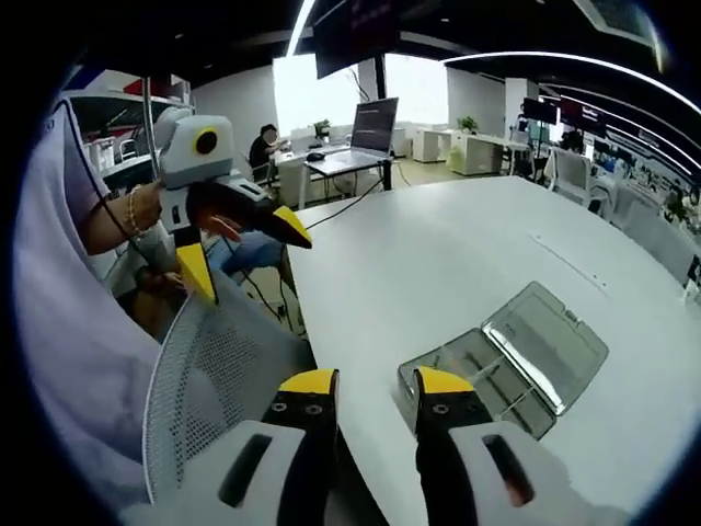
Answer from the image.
Say the depth of the surface at <472, 189>. Give it in millimeters.
831mm
How far back from the lens is the surface at <433, 144> (millimeters)?
4191mm
From where the camera stands, is the surface at <320, 379> or the surface at <345, 282> closer?
the surface at <320, 379>
